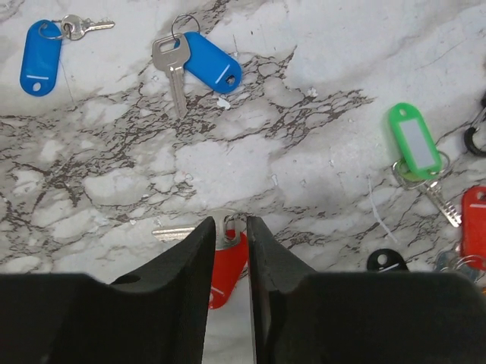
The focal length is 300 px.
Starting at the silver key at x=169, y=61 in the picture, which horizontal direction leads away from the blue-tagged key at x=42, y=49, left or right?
Right.
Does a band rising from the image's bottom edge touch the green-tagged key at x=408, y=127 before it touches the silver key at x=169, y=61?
Yes.
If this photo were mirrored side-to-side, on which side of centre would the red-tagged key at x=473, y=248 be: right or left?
Left.
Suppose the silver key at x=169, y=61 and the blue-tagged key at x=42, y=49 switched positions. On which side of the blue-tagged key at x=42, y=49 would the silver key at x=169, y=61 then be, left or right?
Left.
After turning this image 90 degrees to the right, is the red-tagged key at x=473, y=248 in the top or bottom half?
Bottom.
